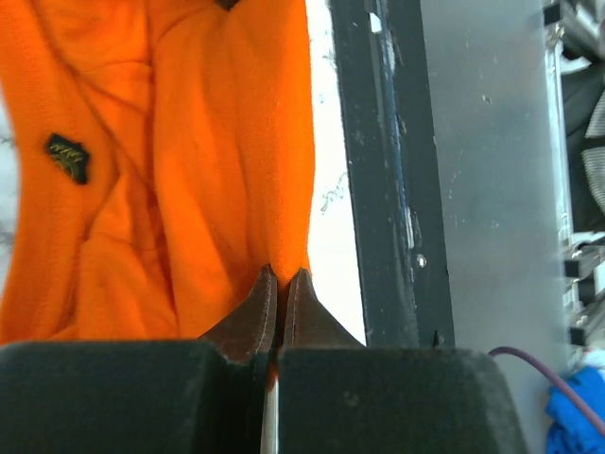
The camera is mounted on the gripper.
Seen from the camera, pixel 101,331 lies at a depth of 0.152 m.
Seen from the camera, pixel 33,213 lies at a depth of 0.144 m.
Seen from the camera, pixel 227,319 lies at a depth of 0.094 m.
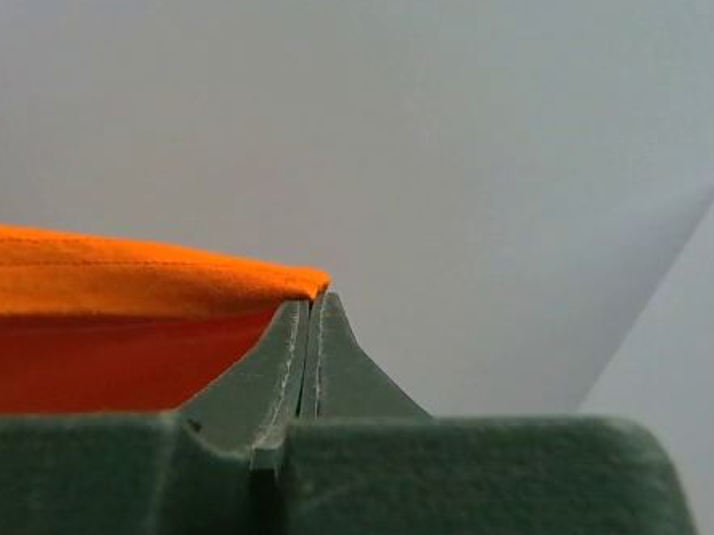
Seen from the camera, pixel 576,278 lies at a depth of 0.902 m.
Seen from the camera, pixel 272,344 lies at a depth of 0.110 m.
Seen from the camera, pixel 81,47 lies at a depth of 0.885 m.
